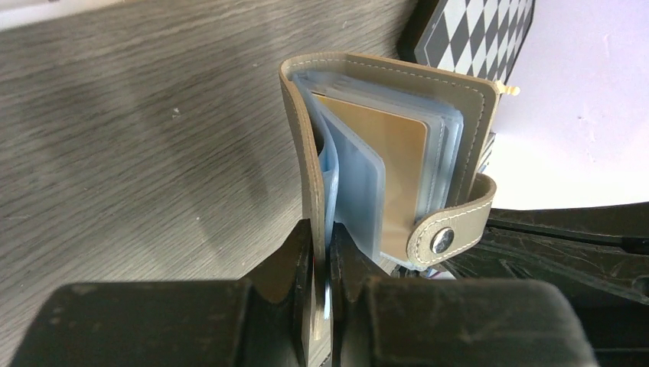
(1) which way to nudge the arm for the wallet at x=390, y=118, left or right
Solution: right
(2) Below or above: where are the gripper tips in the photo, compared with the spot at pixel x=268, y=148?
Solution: below
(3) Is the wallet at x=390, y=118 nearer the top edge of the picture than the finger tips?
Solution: yes
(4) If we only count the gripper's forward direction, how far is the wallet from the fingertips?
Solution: about 12 mm
